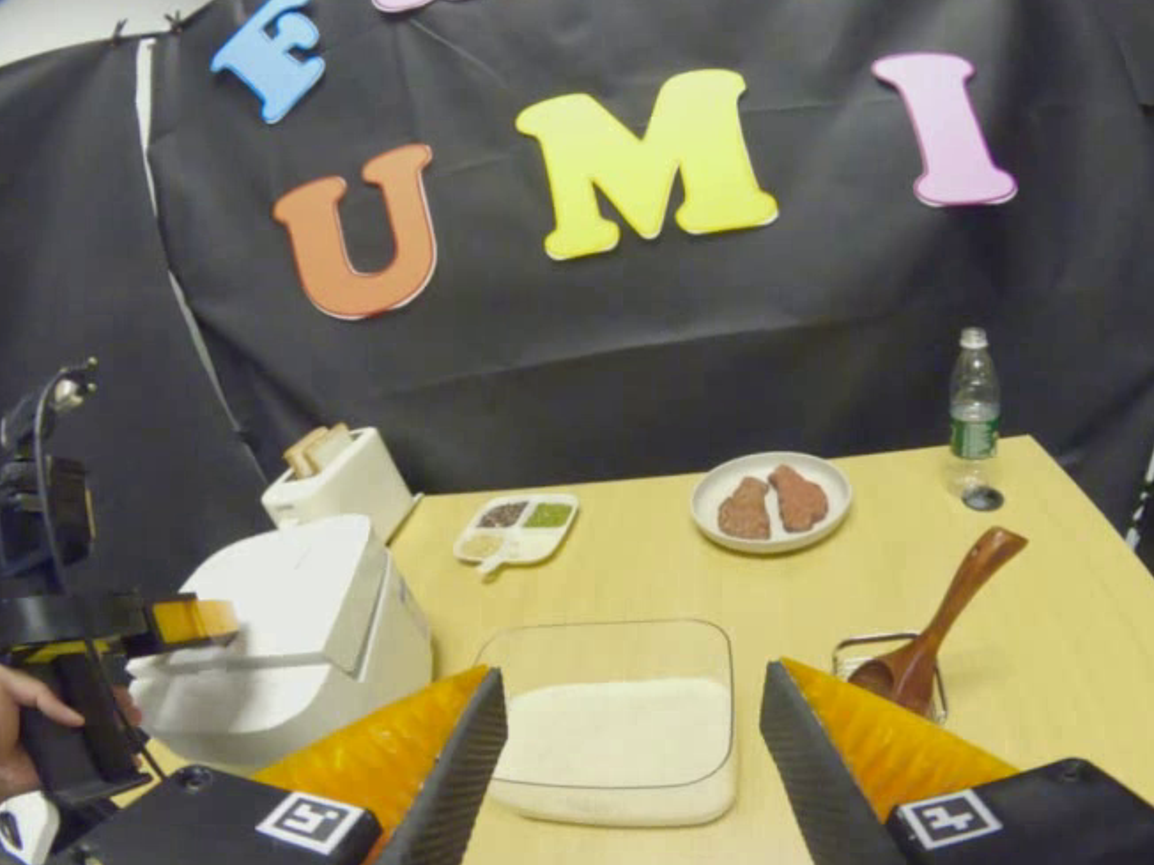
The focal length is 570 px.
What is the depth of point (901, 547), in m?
0.57
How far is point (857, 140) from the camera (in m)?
0.69
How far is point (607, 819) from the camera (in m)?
0.34
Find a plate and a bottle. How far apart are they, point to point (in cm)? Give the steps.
Plate: pixel (753, 466), depth ≈ 78.6 cm
Bottle: pixel (972, 413), depth ≈ 57.3 cm
Offset in the image plane ≈ 23.5 cm
Depth offset = 78.6 − 57.3 = 21.3 cm
Distance = √(offset in the image plane² + depth offset²) = √(23.5² + 21.3²) = 31.7 cm
